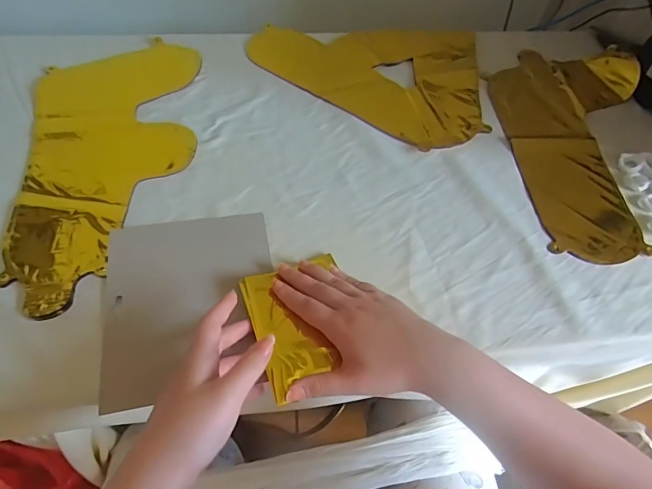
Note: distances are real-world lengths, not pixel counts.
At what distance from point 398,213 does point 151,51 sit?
1.486 ft

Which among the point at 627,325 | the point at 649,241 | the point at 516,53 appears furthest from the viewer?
the point at 516,53

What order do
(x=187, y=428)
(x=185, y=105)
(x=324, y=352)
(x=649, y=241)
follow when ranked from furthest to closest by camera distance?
(x=185, y=105) > (x=649, y=241) > (x=324, y=352) > (x=187, y=428)

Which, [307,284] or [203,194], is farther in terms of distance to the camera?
[203,194]

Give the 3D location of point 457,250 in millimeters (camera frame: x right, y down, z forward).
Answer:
(148, 7, 466)

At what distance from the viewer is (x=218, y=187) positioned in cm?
49.2

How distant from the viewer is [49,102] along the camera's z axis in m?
0.553

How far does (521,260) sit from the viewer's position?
463 millimetres

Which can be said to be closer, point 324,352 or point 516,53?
point 324,352

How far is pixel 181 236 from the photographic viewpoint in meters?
0.452

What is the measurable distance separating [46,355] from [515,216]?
513mm

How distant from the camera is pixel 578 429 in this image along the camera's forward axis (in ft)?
1.114

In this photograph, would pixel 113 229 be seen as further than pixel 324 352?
Yes

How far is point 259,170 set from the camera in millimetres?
511

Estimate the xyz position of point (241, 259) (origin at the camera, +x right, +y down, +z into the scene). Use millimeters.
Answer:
(-91, 16, 444)

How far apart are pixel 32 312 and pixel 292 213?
0.274 meters

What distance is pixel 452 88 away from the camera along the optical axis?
0.623 m

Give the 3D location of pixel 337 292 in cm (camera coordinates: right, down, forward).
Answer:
(1.1, 4.5, 39.4)

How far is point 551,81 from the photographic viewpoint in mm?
638

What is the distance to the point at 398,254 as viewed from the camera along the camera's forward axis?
0.462 m

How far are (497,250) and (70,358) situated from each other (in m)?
0.446

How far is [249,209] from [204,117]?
0.566 ft

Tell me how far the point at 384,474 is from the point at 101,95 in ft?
2.036
